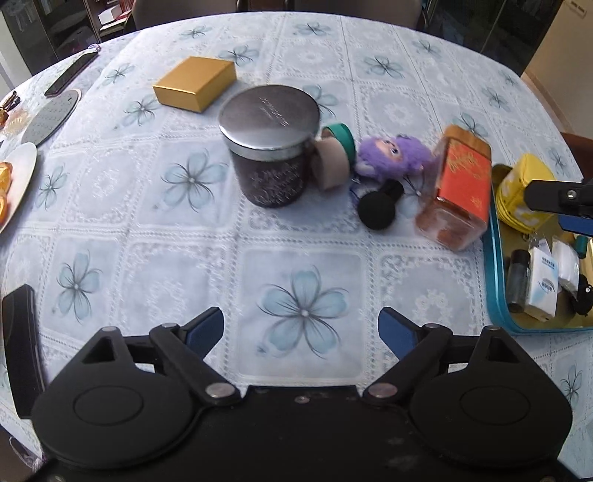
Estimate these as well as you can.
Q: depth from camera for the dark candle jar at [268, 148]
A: 18.6 cm.
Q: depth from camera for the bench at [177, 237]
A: 25.5 cm.
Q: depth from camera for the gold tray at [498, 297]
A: 22.1 cm.
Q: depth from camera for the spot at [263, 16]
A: 45.8 cm.
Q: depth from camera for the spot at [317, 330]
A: 23.1 cm.
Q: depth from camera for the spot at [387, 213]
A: 24.7 cm.
